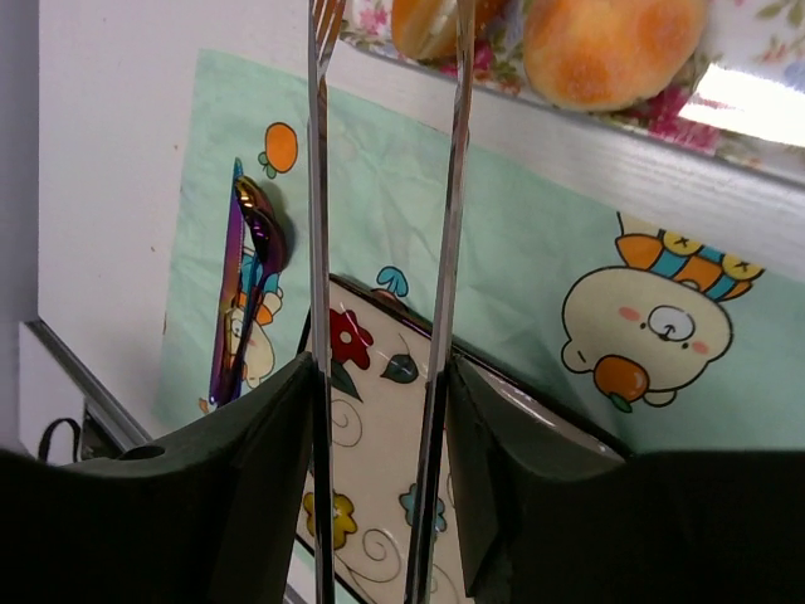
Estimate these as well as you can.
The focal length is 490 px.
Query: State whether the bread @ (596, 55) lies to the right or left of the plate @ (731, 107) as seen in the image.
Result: left
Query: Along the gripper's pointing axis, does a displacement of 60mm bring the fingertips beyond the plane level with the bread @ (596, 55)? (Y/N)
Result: N
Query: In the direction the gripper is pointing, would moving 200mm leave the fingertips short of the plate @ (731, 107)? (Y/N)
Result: N
